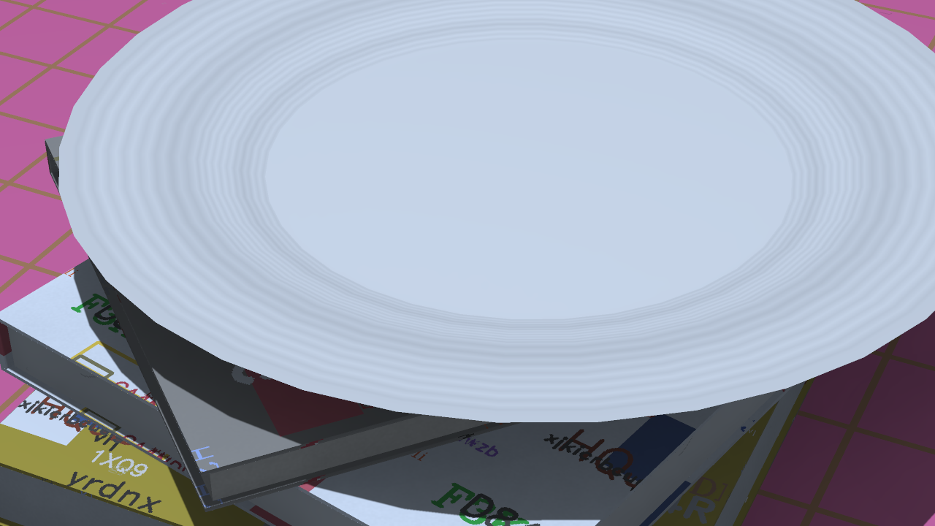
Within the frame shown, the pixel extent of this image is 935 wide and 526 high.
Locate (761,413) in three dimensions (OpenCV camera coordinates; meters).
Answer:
(0.065, 0.033, 0.400)

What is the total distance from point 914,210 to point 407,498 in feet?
0.43

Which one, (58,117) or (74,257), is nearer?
(74,257)

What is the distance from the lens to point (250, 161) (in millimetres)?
429

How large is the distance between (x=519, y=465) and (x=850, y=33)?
0.547ft

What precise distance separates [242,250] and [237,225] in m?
0.01

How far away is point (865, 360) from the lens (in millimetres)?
450

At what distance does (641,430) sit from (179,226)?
11.0 centimetres

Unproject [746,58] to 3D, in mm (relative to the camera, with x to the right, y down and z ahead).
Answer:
(72, -52, 465)

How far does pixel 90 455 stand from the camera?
39.0 centimetres

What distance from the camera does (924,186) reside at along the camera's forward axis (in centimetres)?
40.6

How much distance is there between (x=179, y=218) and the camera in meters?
0.40

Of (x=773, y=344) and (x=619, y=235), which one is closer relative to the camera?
(x=773, y=344)

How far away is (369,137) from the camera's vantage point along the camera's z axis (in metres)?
0.44

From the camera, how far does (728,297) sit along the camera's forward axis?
38.0 cm

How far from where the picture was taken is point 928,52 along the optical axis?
45.3 cm

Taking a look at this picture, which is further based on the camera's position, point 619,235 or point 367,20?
point 367,20
